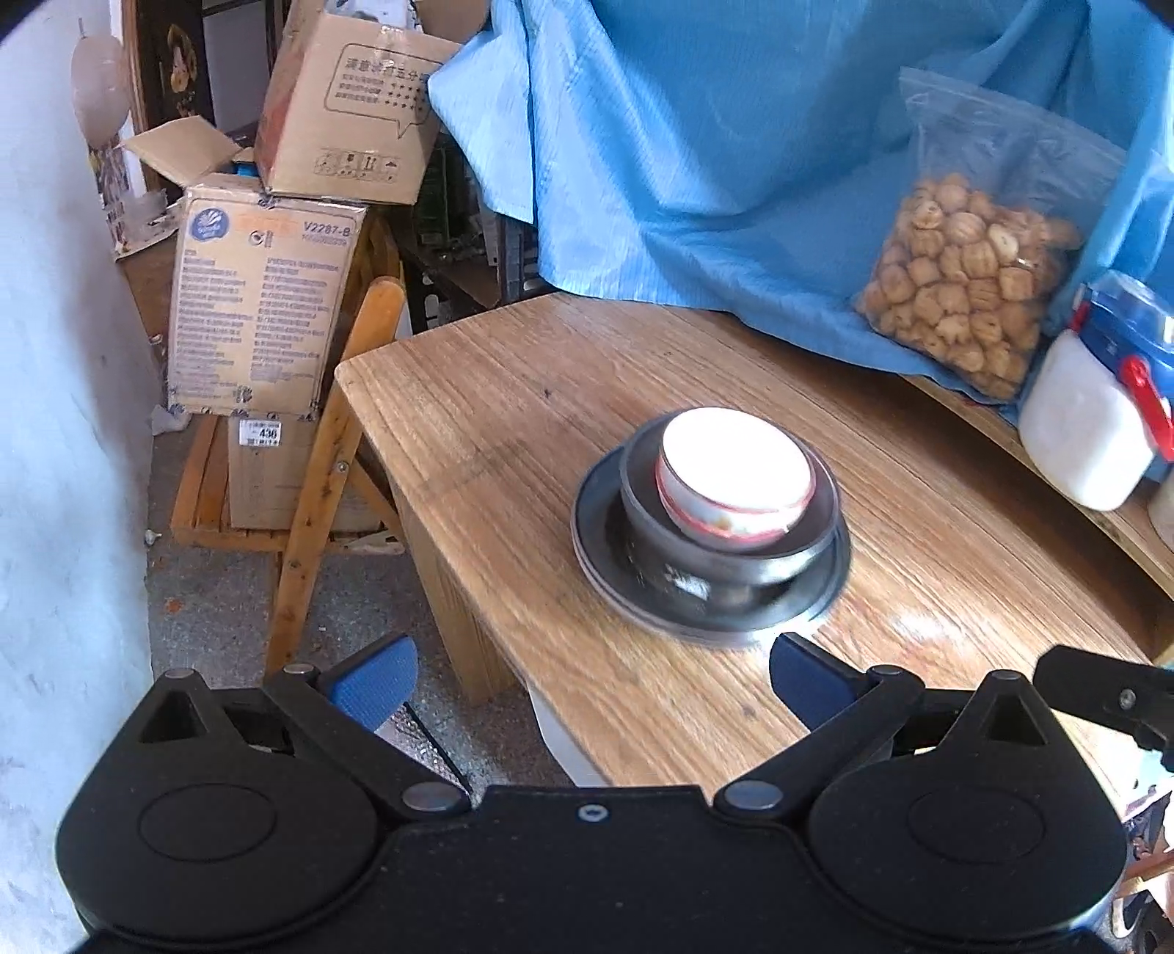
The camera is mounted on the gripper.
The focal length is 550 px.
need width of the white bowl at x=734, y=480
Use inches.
3.3 inches
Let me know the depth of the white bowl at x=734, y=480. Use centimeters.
26.9 centimeters
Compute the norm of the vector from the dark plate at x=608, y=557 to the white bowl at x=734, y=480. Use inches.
2.9 inches
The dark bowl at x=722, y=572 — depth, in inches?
10.2 inches
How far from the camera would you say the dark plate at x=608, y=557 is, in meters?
0.280 meters
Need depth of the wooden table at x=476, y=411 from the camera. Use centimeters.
41.3 centimeters
